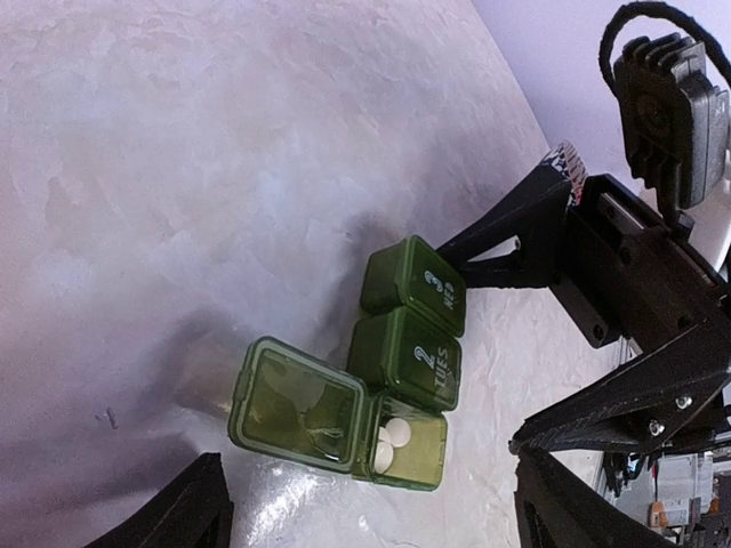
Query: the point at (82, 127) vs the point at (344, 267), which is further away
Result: the point at (344, 267)
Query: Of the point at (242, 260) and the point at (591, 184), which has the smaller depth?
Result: the point at (242, 260)
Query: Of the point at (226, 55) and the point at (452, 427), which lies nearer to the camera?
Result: the point at (226, 55)
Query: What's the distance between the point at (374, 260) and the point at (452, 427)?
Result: 88 mm
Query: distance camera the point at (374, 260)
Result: 154 mm
